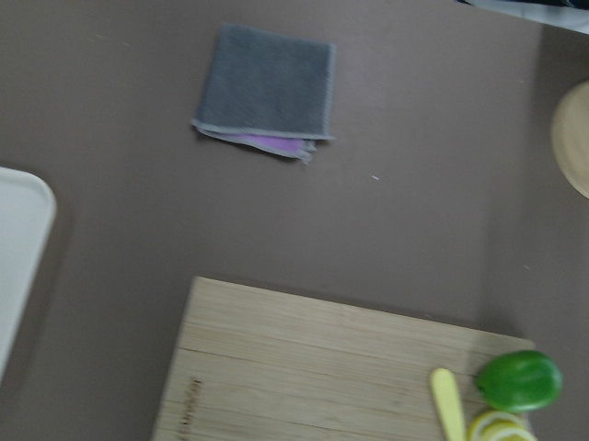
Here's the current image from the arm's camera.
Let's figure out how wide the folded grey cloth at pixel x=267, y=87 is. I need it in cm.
12.8

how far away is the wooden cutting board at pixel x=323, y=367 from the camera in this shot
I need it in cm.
38.3

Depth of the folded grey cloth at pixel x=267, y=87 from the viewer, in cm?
43.3

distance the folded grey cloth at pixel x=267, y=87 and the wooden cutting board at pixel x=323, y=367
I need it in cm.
27.8

